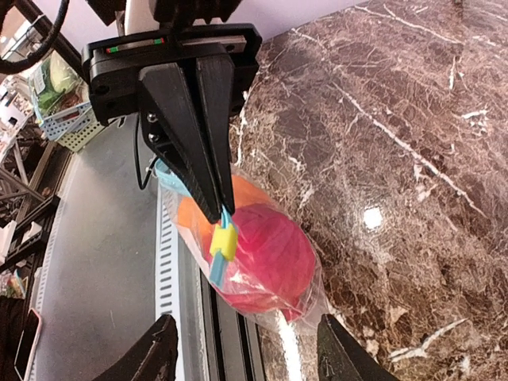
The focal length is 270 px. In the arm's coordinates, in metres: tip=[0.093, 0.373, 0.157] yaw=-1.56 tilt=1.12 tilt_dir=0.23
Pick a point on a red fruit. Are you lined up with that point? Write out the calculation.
Red fruit: at (270, 254)
Going straight down, the gripper lands at: (320, 344)
Offset right in the picture ~ -0.003 m
Offset up in the picture ~ 0.046 m
Picture right, in the arm's axes = (cos(yaw), sin(yaw)) = (cos(-1.56), sin(-1.56)) = (0.011, -1.000)
Picture up, in the arm's axes = (-sin(yaw), cos(yaw)) = (1.000, 0.011)
Move = offset right * picture right + offset up * picture up = -0.003 * (0.011, -1.000) + 0.046 * (1.000, 0.011) = (0.046, 0.004) m
Goal = tip + move = (0.093, 0.373) + (0.046, 0.004) = (0.139, 0.377) m
Length of the move = sqrt(0.046**2 + 0.004**2) = 0.046 m
Lined up (within 0.02 m)? 0.046 >= 0.02, so no
